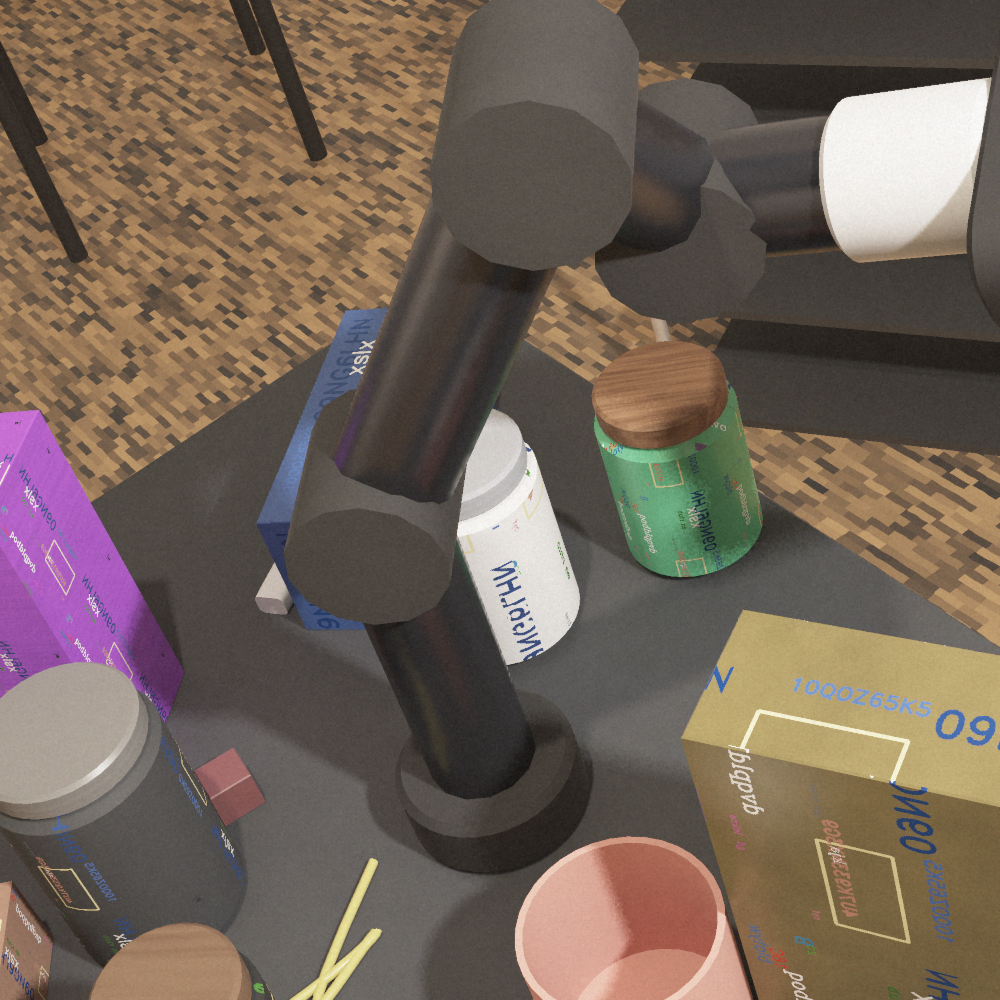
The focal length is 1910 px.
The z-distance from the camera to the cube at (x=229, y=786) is 36.4 inches.
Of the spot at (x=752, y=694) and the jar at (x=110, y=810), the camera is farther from the jar at (x=110, y=810).
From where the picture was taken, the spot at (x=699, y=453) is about 36.1 inches away.
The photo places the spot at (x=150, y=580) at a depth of 42.7 inches.
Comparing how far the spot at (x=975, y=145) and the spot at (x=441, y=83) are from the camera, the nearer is the spot at (x=975, y=145).
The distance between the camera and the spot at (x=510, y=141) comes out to 23.7 inches.
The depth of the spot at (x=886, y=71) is 78.8 inches.
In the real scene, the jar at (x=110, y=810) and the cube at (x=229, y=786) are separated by 4.7 inches, point to point.
